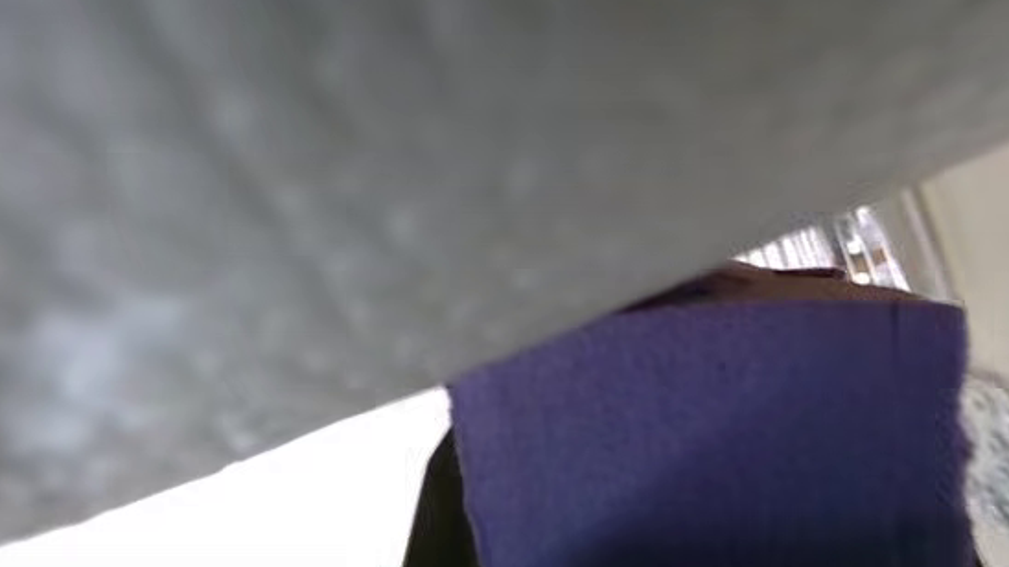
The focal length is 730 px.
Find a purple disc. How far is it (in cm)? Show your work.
Location: (709, 499)
Opposite edges: (464, 490), (962, 490)
Size in pixels = 962 − 464 = 498 px
True size ≈ 4.2 cm
Depth = focal length × true size ÷ size in pixels = 730 × 4.2 ÷ 498 = 6.2 cm
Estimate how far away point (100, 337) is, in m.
0.047
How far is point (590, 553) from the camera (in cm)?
6.1
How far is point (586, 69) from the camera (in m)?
0.042
